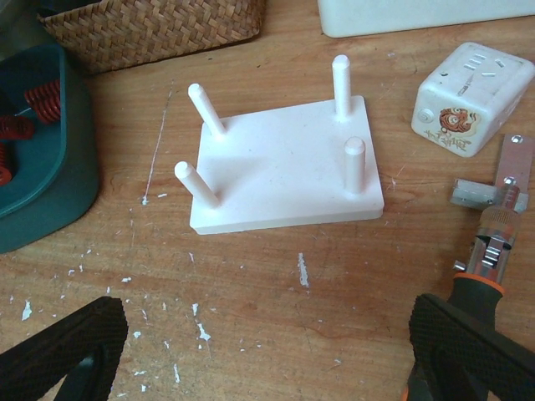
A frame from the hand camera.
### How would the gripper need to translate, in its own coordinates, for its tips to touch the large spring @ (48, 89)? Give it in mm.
Approximately 281 millimetres to the left, 13 millimetres up and 350 millimetres forward.

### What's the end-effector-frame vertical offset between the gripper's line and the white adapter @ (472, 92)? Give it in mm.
Around 38 millimetres up, I think.

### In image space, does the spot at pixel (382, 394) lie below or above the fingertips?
The spot at pixel (382, 394) appears below the fingertips in the image.

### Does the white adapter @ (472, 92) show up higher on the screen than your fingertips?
Yes.

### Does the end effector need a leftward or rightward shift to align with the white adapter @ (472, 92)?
Right!

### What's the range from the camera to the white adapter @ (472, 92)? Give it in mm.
The camera is 224 millimetres from the white adapter @ (472, 92).

